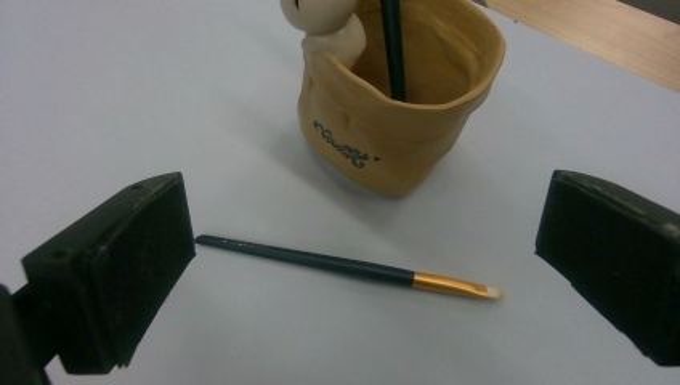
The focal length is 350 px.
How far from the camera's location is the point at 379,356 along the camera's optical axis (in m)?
0.15

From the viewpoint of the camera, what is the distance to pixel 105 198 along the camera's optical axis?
0.19 m

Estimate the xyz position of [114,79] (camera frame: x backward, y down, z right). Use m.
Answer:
(-0.225, -0.074, -0.146)

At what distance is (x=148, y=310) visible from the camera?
0.07 m

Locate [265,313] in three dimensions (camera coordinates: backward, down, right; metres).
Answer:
(-0.163, 0.056, -0.034)

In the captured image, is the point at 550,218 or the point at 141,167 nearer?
the point at 550,218

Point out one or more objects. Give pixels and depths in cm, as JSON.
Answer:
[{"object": "dark-handled brush", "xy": [392, 48], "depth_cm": 15.4}, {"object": "tan sack-shaped pot", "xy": [401, 127], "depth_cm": 13.2}]

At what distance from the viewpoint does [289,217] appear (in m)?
0.18

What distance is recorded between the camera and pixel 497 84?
0.22m

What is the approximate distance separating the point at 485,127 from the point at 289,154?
4.67 inches

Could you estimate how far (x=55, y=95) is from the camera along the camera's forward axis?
0.22m

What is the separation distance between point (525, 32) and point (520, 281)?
0.18 m

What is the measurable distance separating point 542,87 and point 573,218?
0.18 m

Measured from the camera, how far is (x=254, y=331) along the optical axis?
6.30 inches

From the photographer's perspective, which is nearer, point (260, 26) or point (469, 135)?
point (469, 135)

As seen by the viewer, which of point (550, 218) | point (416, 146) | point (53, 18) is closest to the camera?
point (550, 218)

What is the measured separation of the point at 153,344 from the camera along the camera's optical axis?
6.20 inches

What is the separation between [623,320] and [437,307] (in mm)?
99
